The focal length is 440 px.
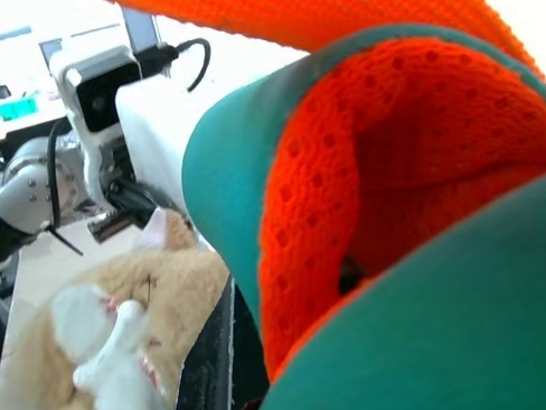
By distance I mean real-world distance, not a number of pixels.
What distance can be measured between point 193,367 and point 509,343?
4.8 centimetres

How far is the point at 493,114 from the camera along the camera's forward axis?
6.2 cm

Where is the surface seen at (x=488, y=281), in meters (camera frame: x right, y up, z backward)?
(0.024, -0.008, -0.050)

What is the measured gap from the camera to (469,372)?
45 millimetres

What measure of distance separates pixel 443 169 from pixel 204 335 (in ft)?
0.159

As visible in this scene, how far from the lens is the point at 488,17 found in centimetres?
6.5

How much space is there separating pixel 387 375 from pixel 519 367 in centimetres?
1.3

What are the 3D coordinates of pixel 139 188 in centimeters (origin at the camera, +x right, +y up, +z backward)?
(-7.1, 0.9, -23.0)

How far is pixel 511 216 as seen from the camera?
5.4cm

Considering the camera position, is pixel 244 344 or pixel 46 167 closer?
pixel 244 344

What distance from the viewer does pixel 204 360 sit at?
0.071 meters

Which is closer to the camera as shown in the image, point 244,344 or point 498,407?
point 498,407

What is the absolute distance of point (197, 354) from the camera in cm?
7.4

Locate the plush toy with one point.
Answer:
[106, 329]

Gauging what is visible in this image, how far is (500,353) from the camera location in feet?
0.148

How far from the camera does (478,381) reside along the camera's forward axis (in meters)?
0.044
